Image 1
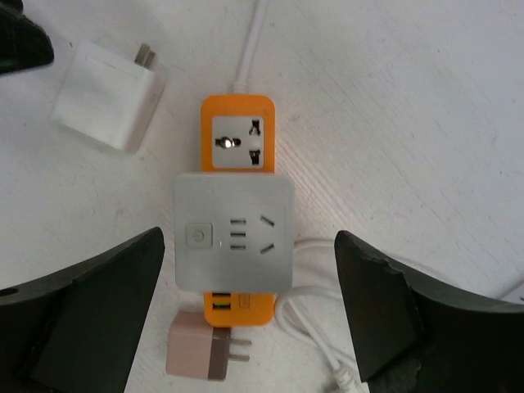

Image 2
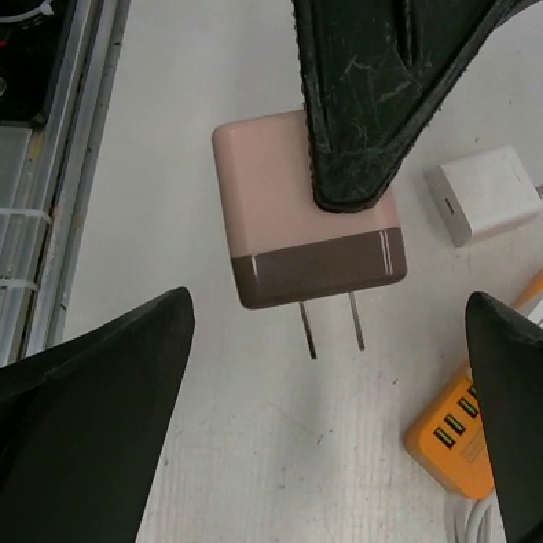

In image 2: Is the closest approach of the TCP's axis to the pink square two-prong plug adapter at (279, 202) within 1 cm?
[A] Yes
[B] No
B
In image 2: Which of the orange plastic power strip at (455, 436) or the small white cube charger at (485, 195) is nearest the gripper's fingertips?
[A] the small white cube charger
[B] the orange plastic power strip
B
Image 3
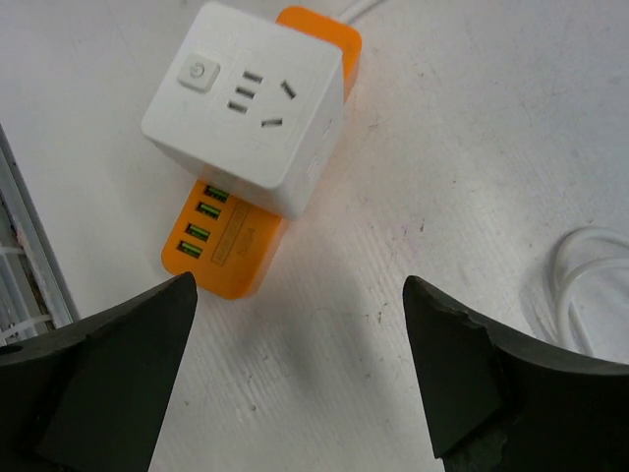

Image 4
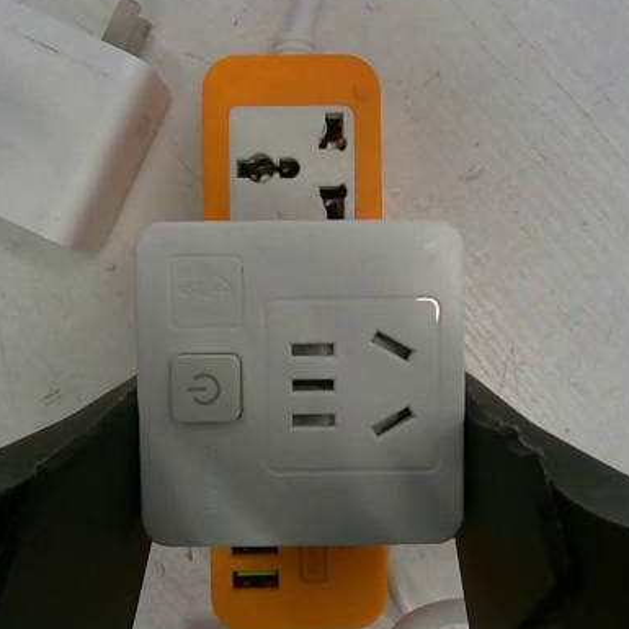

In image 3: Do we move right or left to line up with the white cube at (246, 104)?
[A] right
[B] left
B
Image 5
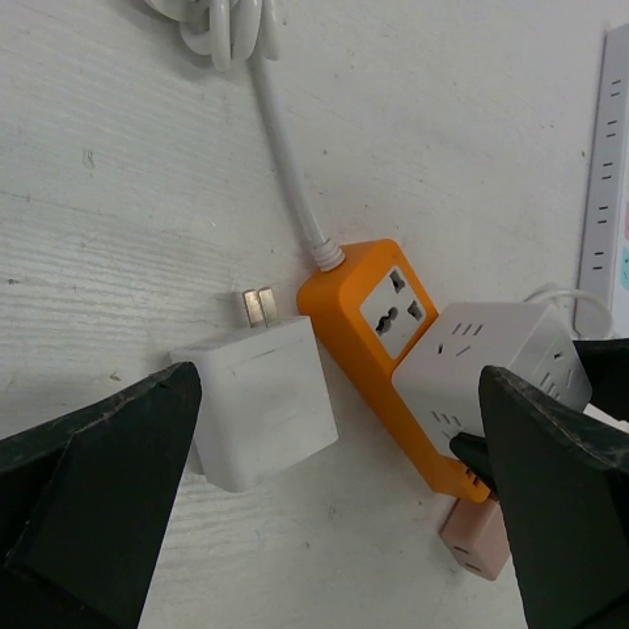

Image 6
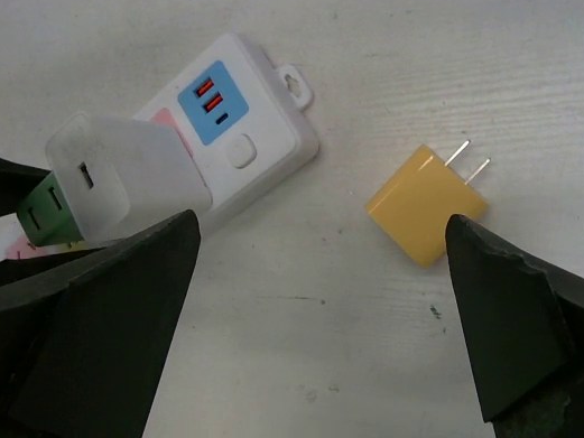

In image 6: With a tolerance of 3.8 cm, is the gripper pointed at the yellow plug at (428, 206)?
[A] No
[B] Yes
A
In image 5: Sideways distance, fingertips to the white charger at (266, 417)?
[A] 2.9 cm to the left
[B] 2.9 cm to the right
A
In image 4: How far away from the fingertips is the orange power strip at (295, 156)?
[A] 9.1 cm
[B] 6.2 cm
B
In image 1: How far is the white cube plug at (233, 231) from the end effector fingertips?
1.0 cm.
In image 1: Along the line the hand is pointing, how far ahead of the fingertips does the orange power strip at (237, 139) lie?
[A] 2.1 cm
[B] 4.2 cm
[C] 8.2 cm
C
